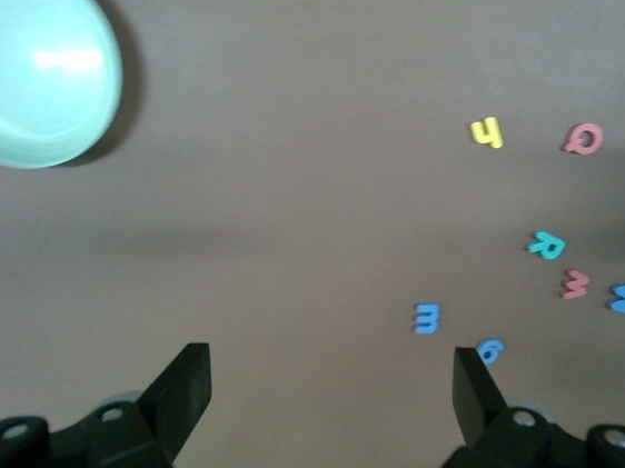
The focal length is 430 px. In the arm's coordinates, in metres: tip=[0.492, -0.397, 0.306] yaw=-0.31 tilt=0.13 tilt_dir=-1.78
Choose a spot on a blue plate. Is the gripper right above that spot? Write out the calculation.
Blue plate: at (60, 57)
Where the gripper would land: (345, 200)
Error right in the image: about -0.280 m
Error up in the image: about 0.155 m
Image right, in the arm's axes = (cos(yaw), sin(yaw)) = (cos(-0.31), sin(-0.31)) = (0.952, -0.305)
Image up, in the arm's axes = (-sin(yaw), cos(yaw)) = (0.305, 0.952)
Move = error right * image right + error up * image up = -0.280 * (0.952, -0.305) + 0.155 * (0.305, 0.952) = (-0.219, 0.233) m
New position = tip + move = (0.492, -0.397) + (-0.219, 0.233) = (0.273, -0.164) m
Distance to move = sqrt((-0.219)^2 + 0.233^2) = 0.320 m
Lined up (within 0.02 m)? 0.320 >= 0.02, so no
